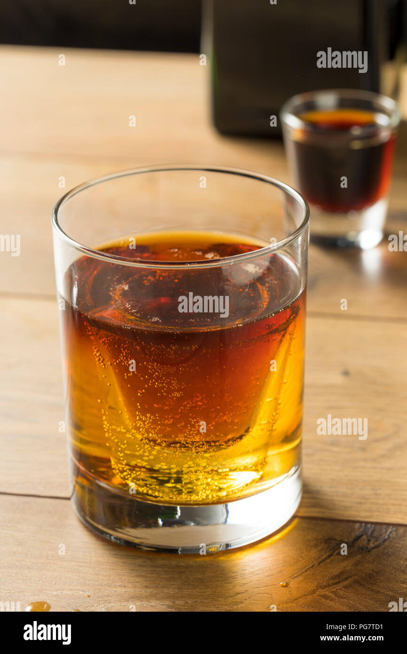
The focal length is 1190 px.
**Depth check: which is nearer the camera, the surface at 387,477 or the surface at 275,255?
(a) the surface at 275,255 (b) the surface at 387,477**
a

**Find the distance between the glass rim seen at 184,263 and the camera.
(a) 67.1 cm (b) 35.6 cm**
b

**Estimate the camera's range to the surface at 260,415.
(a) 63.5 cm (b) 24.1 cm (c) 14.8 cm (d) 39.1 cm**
d

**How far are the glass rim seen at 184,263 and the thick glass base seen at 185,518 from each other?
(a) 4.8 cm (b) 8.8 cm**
b

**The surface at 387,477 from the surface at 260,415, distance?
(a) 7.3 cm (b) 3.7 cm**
a

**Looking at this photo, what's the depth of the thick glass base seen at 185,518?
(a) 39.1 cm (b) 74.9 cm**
a

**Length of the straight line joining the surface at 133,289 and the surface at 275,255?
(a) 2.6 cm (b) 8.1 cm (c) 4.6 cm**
c

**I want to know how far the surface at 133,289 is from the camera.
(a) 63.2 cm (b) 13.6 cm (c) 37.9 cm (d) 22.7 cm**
c

